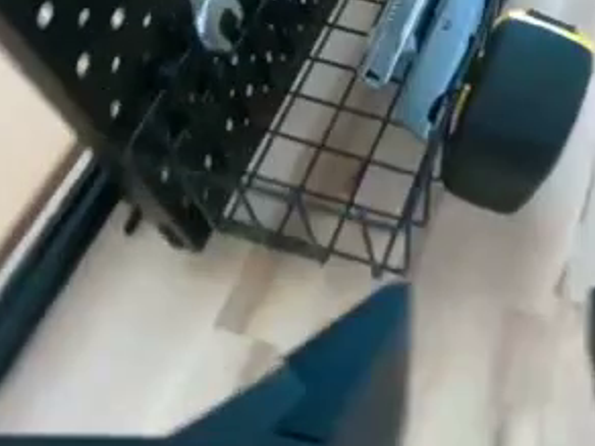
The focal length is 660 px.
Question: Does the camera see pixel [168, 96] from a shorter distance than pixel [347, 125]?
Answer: Yes.

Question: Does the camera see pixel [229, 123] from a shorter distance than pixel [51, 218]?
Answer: Yes.

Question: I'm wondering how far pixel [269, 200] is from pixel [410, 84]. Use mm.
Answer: Roughly 111 millimetres in a straight line.

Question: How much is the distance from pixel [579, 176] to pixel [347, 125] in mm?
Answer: 151 millimetres or so.

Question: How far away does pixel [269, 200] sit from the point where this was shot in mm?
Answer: 414 millimetres.

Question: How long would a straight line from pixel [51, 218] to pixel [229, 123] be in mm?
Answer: It's about 136 millimetres.

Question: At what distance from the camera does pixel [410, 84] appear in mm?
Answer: Roughly 393 millimetres from the viewpoint.

